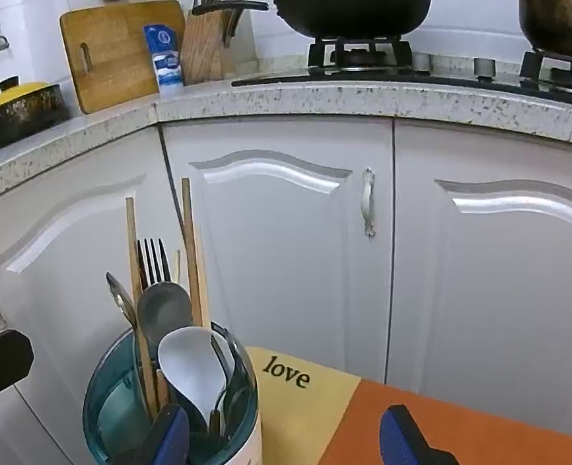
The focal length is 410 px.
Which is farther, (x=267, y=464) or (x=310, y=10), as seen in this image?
(x=310, y=10)

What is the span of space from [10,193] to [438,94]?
0.610m

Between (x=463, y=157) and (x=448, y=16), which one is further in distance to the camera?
(x=448, y=16)

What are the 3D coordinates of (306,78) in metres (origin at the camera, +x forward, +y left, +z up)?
(0.674, -0.035, 0.269)

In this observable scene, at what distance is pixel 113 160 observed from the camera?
684 millimetres

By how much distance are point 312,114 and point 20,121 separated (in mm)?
673

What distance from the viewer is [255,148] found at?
68.4cm

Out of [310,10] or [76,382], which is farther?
[310,10]

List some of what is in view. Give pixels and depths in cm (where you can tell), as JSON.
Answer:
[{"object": "wok", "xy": [354, 6], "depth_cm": 66.7}, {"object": "pot", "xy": [571, 14]}]

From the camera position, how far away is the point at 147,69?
1008 mm

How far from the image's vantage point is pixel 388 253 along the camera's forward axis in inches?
25.18

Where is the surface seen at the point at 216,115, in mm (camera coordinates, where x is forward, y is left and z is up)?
(689, 119, 207)

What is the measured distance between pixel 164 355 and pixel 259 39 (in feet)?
3.836

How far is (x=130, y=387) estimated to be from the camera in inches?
10.63

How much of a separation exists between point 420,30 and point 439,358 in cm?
83.2

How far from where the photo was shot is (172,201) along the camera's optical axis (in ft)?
2.737

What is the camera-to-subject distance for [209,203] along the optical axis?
798 mm

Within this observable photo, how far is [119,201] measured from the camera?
2.337 feet
